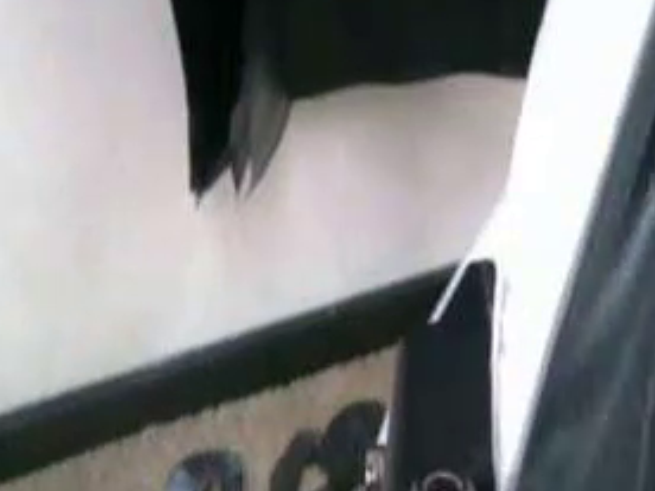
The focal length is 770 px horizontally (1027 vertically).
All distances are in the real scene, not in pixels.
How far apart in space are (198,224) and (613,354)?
46.1 cm

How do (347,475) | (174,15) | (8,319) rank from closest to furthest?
1. (174,15)
2. (8,319)
3. (347,475)

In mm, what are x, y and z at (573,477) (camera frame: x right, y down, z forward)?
(27, 19, 80)

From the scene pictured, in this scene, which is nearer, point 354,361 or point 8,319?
point 8,319

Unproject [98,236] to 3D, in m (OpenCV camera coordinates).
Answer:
(-0.138, -0.003, 0.502)

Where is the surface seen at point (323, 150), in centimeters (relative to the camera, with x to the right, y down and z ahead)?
(0.0, -4.8, 53.6)

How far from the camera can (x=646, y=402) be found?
3.06 inches

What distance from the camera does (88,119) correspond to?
46.5 cm

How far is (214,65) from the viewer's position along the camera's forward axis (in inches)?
15.41

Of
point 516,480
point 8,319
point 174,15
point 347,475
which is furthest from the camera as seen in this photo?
point 347,475

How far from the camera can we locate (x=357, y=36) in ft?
1.542

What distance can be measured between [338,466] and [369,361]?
0.081 metres

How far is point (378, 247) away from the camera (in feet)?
1.948

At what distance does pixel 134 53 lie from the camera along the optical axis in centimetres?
45.6

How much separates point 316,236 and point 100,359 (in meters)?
0.159

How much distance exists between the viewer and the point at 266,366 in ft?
2.024

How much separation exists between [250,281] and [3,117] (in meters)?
0.181

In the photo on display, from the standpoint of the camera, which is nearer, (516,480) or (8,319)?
(516,480)

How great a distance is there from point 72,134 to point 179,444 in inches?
8.86

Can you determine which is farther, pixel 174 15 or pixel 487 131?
pixel 487 131

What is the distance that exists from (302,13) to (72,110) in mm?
134

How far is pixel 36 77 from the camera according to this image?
0.445 meters

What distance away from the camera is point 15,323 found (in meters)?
0.515
